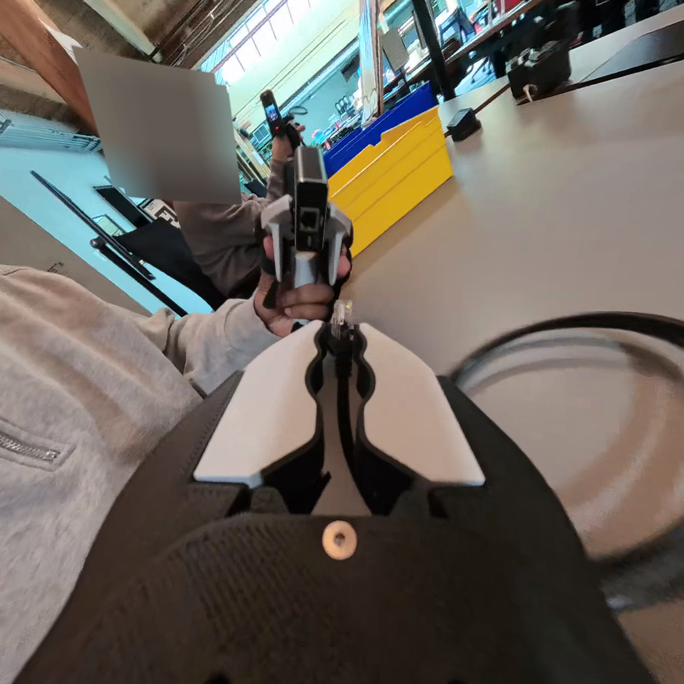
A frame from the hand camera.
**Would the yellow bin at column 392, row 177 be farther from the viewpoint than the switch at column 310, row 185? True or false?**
True

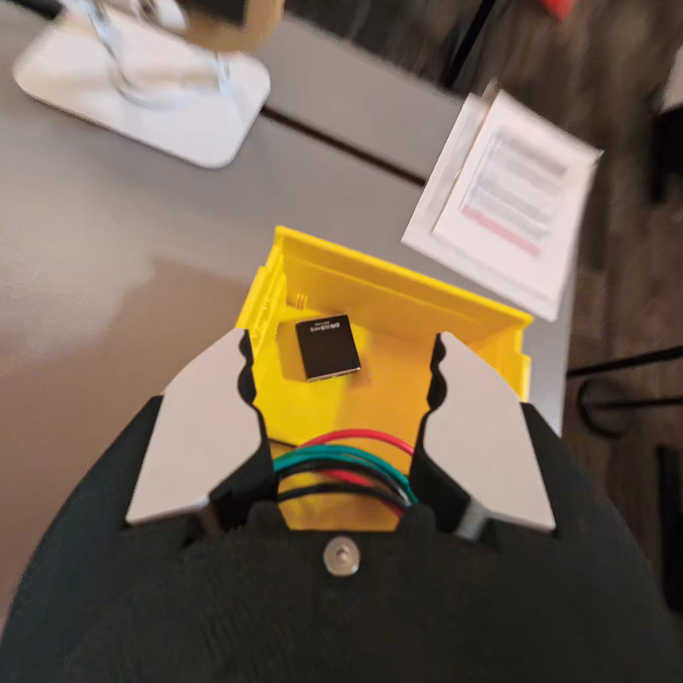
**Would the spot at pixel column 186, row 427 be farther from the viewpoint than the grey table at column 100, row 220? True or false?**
False

